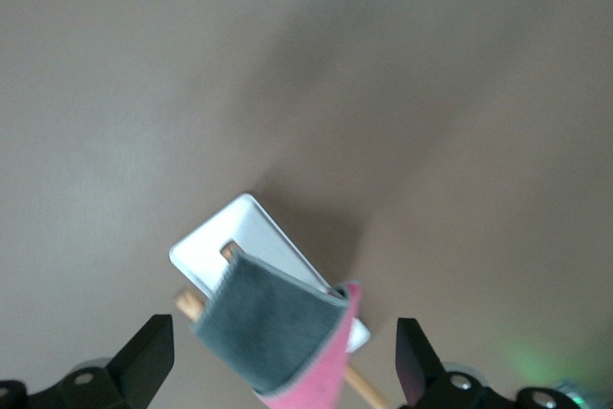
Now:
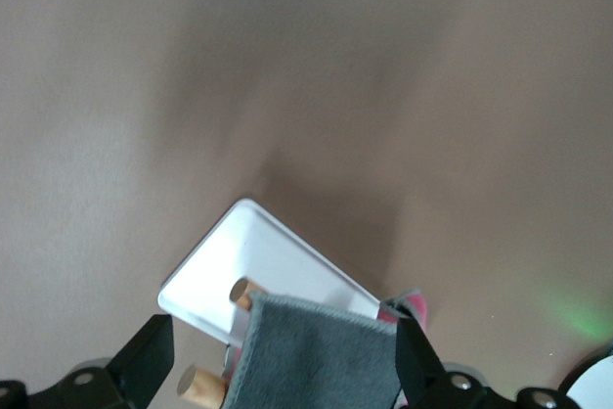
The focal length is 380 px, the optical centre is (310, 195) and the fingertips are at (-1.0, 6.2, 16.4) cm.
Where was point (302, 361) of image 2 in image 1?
[258, 304]
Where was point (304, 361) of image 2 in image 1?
[259, 305]
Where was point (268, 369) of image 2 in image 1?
[234, 301]
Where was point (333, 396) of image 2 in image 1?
[275, 334]
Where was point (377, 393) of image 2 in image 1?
[305, 340]
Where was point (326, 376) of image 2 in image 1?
[272, 318]
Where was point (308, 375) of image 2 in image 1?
[260, 314]
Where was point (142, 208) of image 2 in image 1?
[173, 185]
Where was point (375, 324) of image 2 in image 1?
[317, 293]
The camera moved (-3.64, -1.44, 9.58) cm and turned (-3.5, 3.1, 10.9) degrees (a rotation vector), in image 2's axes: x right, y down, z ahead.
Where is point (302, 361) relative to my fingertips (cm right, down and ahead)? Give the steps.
Match in image 1: (258, 304)
Lens distortion: small
Corrected for the turn = (258, 304) rotated by (3.5, -3.1, -10.9) degrees = (257, 290)
Disparity in y = 290 - 361 = -71 px
Pixels from centre = 290 - 195 = 95 px
Depth = (focal length * move down - pixels from centre * move ahead) / disparity = (380 * (-1.44) - 95 * 9.58) / (-71) = (-547.2 - 910.1) / (-71) = -1457.3 / (-71) = 20.5 cm
Right of the camera = (x - centre x) * depth / focal length = (302 - 310) * 20.5 / 380 = -0.4 cm
Down from the camera = (y - centre y) * depth / focal length = (361 - 195) * 20.5 / 380 = 9.0 cm
Offset = (right, down, depth) - fingertips = (-0.4, 9.0, 20.5) - (-1.0, 6.2, 16.4) = (0.6, 2.8, 4.1) cm
Between the fingers? no
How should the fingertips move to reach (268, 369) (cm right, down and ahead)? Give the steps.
Match in image 1: (234, 301)
Lens distortion: small
Corrected for the turn = (234, 301) rotated by (3.5, -3.1, -10.9) degrees = (233, 292)
Disparity in y = 292 - 369 = -77 px
Pixels from centre = 292 - 195 = 97 px
Depth = (focal length * move down - pixels from centre * move ahead) / disparity = (380 * (-1.44) - 97 * 9.58) / (-77) = (-547.2 - 929.26) / (-77) = -1476.46 / (-77) = 19.2 cm
Right of the camera = (x - centre x) * depth / focal length = (268 - 310) * 19.2 / 380 = -2.1 cm
Down from the camera = (y - centre y) * depth / focal length = (369 - 195) * 19.2 / 380 = 8.8 cm
Offset = (right, down, depth) - fingertips = (-2.1, 8.8, 19.2) - (-1.0, 6.2, 16.4) = (-1.1, 2.6, 2.8) cm
Between the fingers? no
